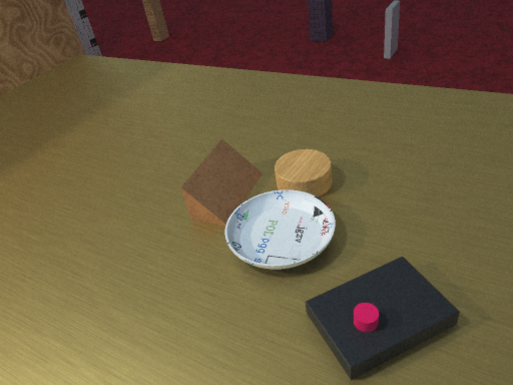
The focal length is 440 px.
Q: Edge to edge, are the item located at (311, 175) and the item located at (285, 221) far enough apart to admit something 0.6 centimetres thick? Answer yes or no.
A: No
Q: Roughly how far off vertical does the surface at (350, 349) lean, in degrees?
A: 90 degrees
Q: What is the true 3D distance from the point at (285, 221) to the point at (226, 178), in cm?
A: 6.9 centimetres
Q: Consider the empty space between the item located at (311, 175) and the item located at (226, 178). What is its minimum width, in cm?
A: 1.9 centimetres
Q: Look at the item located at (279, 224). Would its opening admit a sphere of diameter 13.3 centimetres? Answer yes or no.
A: No
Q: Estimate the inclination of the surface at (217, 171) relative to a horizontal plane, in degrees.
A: 44 degrees
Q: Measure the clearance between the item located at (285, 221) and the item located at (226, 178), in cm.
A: 1.1 centimetres
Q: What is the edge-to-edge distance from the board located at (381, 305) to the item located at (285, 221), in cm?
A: 3.0 centimetres
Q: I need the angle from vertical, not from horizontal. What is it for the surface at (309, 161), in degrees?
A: 90 degrees
